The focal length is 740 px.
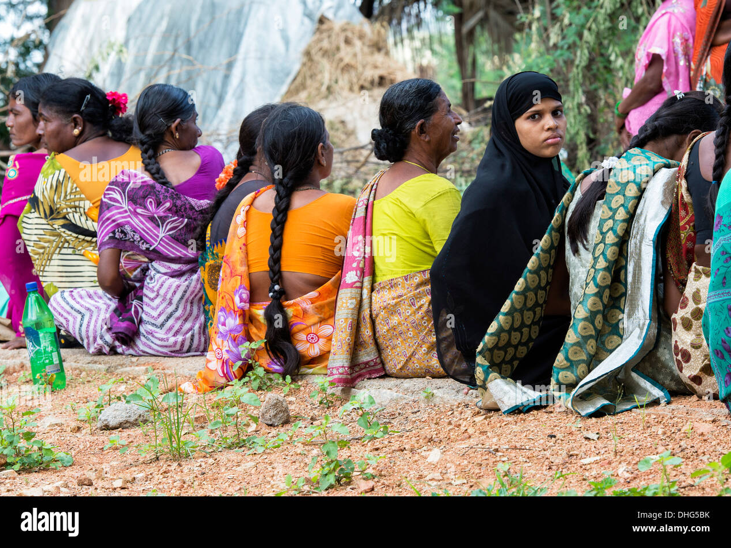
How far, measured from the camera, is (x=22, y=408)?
385cm

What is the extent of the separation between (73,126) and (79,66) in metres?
4.99

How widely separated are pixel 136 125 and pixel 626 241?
123 inches

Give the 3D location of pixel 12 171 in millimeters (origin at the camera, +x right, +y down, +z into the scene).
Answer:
(-2355, -683, 4944)

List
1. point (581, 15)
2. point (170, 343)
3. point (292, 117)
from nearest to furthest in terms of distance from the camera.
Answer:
point (292, 117) → point (170, 343) → point (581, 15)

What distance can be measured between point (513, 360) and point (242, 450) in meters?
1.13

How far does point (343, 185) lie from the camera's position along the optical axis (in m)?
7.69

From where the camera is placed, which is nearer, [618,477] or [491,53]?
[618,477]

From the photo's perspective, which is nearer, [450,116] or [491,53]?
[450,116]

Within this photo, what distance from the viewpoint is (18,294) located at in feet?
16.6

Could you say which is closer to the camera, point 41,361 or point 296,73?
point 41,361

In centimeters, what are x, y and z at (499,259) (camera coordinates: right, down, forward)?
(57, -6, 313)

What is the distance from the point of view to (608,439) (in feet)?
7.75

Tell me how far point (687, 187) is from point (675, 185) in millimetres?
94

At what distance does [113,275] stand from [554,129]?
8.83ft

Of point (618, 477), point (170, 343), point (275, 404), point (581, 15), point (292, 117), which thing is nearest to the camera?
point (618, 477)

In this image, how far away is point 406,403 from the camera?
322cm

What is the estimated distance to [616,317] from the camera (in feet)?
9.03

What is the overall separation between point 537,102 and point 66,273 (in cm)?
320

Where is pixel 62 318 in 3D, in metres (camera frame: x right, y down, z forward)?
(-1.92, 0.28, 4.69)

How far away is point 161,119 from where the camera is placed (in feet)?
14.7

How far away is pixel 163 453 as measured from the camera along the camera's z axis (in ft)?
9.36

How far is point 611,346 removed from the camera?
9.03 ft
